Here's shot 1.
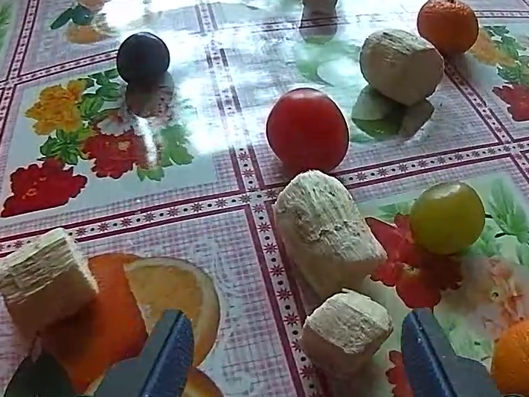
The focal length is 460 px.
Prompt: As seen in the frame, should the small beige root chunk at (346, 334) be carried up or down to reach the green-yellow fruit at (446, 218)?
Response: up

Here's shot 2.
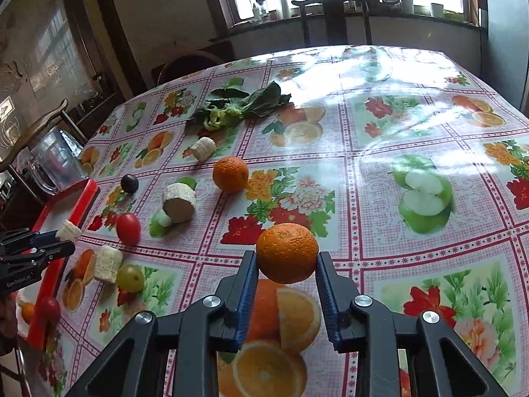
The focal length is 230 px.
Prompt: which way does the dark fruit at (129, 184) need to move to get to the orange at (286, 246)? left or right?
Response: right

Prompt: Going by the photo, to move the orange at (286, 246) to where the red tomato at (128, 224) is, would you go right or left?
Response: left

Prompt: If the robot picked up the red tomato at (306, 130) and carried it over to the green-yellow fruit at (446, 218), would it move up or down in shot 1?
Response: down

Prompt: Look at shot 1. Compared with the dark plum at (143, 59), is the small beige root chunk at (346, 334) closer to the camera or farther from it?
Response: closer

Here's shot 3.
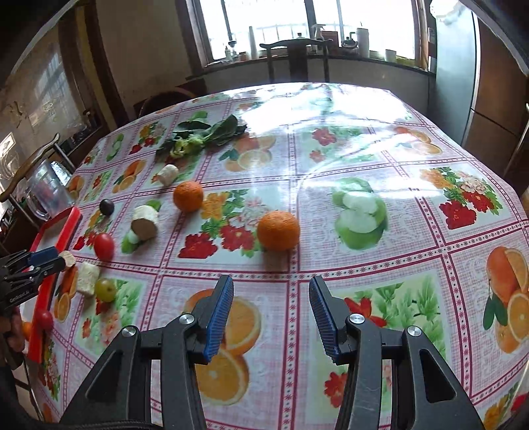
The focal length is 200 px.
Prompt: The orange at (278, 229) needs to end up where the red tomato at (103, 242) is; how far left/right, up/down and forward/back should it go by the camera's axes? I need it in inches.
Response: 7.9 inches to the left, 0.6 inches down, 1.0 inches forward

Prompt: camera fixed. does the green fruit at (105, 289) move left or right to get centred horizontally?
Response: right

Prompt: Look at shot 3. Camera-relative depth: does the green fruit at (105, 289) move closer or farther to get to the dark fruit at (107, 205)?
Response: farther

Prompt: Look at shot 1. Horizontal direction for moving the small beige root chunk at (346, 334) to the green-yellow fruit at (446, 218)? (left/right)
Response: right

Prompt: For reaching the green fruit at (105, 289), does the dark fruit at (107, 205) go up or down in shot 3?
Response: down

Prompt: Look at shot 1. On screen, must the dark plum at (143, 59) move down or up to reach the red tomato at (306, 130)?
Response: down

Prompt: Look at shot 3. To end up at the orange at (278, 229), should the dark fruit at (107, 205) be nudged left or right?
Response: right

